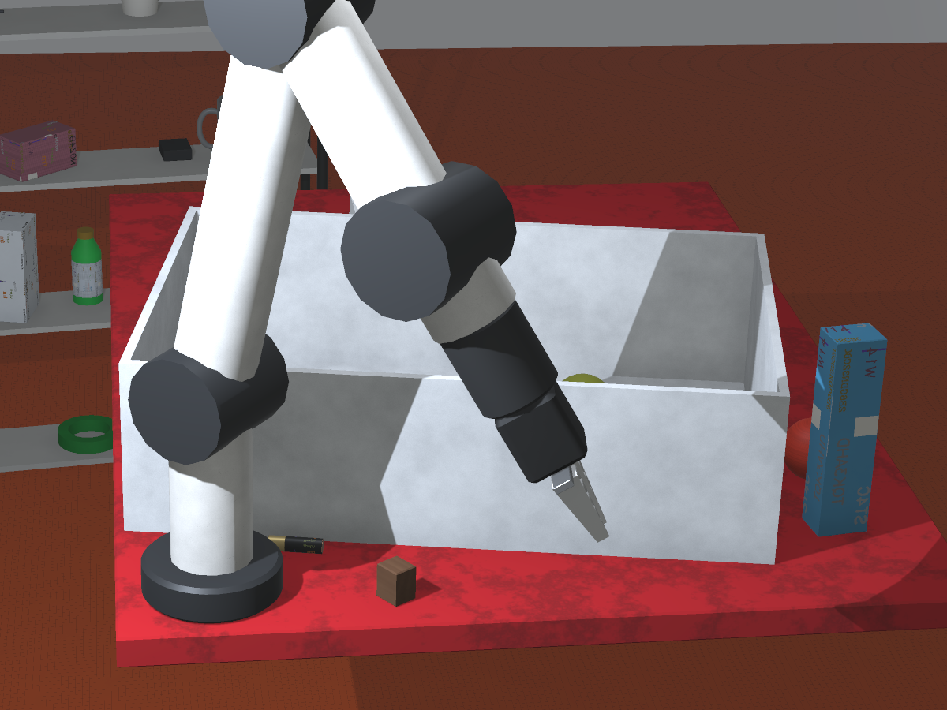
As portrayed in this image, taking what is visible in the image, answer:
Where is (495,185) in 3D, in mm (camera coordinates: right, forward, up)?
(17, 1842, 129)

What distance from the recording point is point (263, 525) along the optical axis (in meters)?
2.228

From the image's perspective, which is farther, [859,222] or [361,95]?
[859,222]

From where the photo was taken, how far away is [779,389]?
85.08 inches

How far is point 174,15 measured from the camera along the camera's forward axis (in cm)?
418.7

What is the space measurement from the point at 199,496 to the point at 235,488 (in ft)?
0.104

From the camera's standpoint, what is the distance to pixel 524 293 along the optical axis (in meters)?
2.544

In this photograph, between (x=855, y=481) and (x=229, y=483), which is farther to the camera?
(x=855, y=481)

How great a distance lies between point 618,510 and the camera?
2.202 metres

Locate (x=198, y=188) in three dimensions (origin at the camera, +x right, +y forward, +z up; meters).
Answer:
(-0.653, 5.745, 0.396)

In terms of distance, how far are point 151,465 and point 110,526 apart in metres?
2.031

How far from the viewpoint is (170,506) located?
6.862ft

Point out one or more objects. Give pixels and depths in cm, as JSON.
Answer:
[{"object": "box", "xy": [844, 428], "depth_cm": 222.5}]

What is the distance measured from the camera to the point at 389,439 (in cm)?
218.5

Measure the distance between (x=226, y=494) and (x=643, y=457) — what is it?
15.04 inches

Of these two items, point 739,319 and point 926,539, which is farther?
point 739,319

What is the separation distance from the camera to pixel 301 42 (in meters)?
1.827

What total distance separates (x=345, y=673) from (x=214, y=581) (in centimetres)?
172.9
